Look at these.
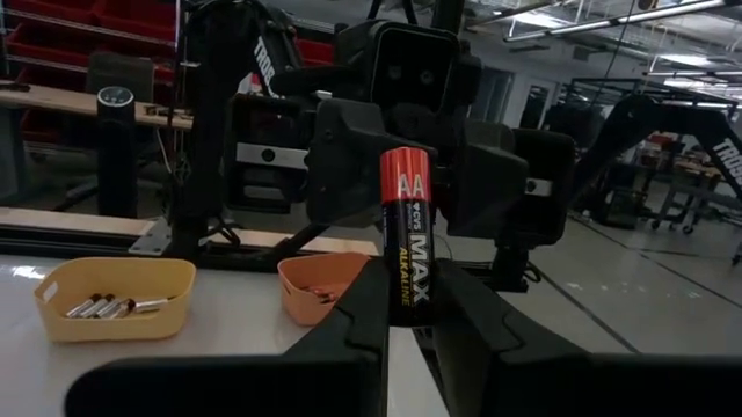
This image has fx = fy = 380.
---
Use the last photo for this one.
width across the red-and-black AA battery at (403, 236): 1.4 cm.
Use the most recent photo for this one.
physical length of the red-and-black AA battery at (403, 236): 5.1 cm.
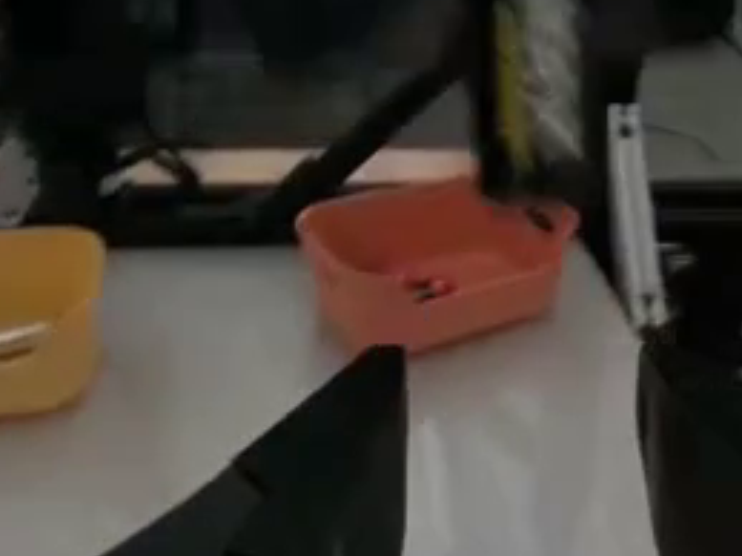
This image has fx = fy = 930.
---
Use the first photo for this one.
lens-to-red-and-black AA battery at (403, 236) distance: 10.4 cm.
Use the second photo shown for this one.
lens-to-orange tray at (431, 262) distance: 60.9 cm.
